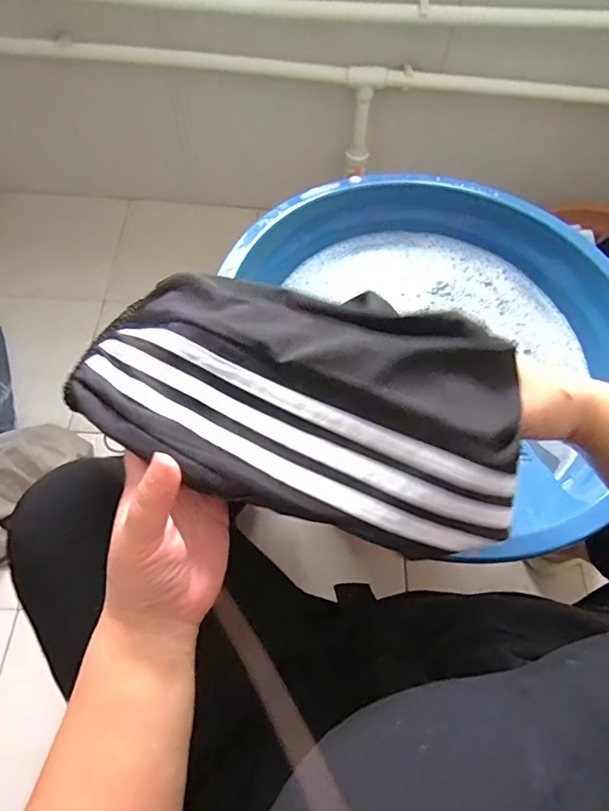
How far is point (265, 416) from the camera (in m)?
0.28
